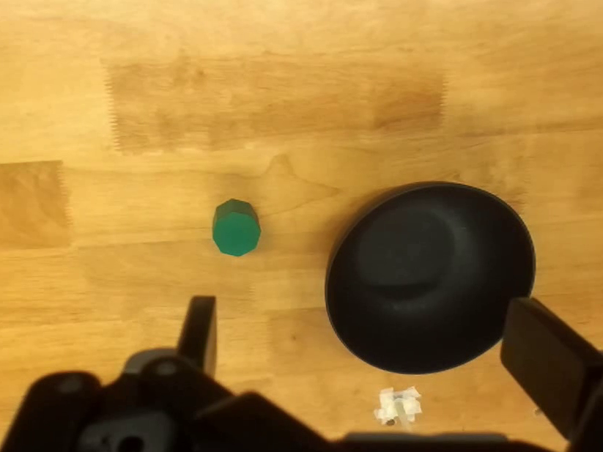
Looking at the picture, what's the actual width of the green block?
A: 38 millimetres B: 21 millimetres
A
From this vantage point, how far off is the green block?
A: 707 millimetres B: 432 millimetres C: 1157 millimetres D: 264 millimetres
B
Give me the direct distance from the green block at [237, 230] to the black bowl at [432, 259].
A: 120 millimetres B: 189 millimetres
B
